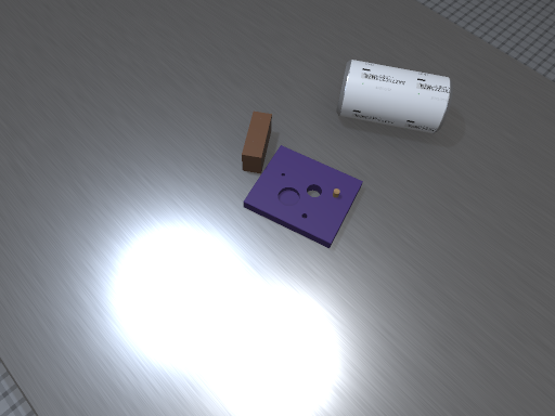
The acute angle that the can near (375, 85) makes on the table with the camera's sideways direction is 13°.
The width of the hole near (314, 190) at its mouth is 16mm.
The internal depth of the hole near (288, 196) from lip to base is 6mm.
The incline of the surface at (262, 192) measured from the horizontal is 0°.
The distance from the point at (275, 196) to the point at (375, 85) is 169mm.
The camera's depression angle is 60°.
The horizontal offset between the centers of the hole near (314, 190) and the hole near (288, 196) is 29mm.
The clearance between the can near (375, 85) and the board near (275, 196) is 69mm.
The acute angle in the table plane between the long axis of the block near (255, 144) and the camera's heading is 7°.
